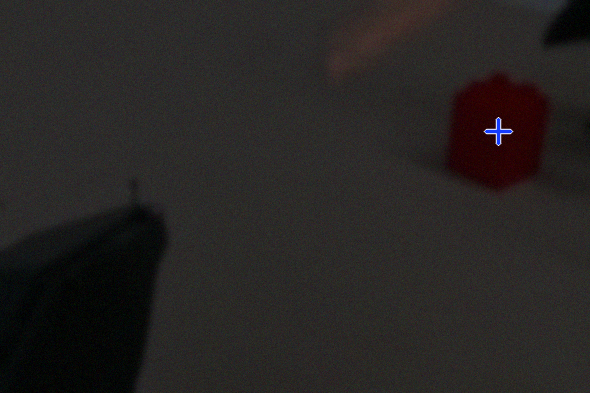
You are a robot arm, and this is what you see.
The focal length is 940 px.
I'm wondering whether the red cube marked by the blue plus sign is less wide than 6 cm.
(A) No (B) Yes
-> (B) Yes
